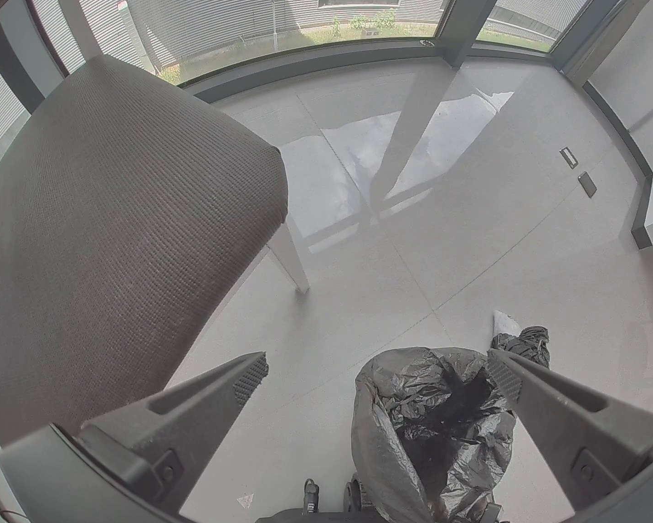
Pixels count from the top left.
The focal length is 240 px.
How far is the surface at 341,197 from the surface at 473,87?
87.8 centimetres

How far does the camera sit from the surface at 473,87?
76.1 centimetres

How far does the camera sit from the surface at 341,197?
60.0 centimetres

